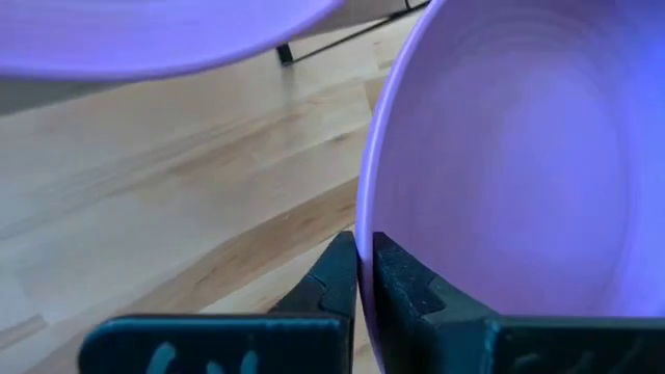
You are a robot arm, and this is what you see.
Quick one: depth of the spot at pixel 417,168? In centimetres, please.
Roughly 12.5 cm.
Which one is more distant from the lens: the spot at pixel 611,63 or the spot at pixel 92,220?
The spot at pixel 92,220.
Estimate how far the spot at pixel 92,220 lies from the spot at pixel 250,102 in the physical scene. In centimetres, please.
Roughly 14.0 cm.
Nearer to camera: the spot at pixel 250,102, or the spot at pixel 272,34?
The spot at pixel 272,34.
What is the distance between the camera and the spot at pixel 380,117? In centimetres, please.
Roughly 9.5 cm.
Report the depth value at the spot at pixel 98,316. In centimetres, please.
Roughly 23.8 cm.
